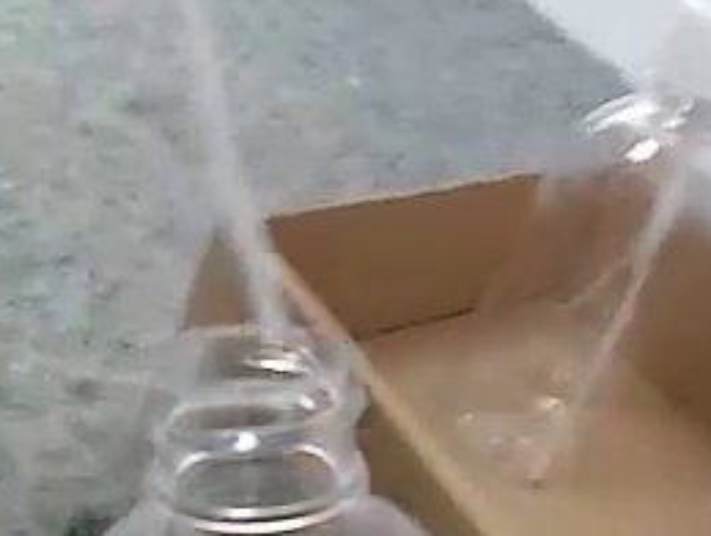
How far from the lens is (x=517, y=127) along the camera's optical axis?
528 mm

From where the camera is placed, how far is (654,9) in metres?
0.571

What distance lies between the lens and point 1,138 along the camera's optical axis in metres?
0.319

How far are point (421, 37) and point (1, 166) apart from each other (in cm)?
28.6

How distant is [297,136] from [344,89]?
1.94 inches

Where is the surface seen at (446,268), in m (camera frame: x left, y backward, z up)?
(-0.026, -0.358, 0.000)

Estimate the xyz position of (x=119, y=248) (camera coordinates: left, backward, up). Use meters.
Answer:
(0.058, -0.303, 0.005)

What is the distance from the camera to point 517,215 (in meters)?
0.365

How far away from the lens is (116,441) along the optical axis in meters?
0.257

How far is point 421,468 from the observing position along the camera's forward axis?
233mm

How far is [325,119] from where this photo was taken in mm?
476

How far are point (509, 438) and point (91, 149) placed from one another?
5.37 inches

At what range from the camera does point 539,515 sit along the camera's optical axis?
31.8 centimetres

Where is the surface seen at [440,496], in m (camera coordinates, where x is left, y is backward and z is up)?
(-0.016, -0.230, -0.043)

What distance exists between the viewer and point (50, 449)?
249 mm

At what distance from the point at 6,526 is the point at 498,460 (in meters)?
0.143
